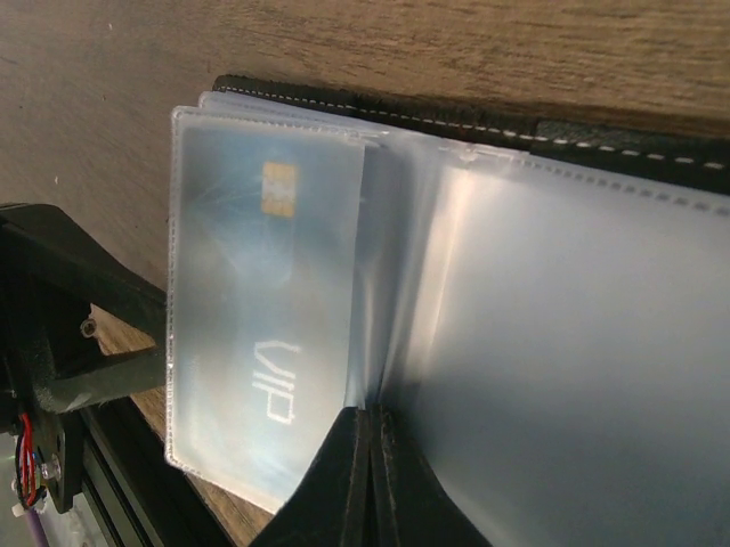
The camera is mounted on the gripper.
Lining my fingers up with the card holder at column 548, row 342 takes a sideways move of 2.8 centimeters right.
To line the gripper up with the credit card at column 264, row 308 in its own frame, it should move 2.4 centimeters left and 2.2 centimeters up.
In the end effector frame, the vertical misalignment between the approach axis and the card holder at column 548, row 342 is 3.2 centimeters up.
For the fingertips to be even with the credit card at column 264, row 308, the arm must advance 1.5 centimeters.
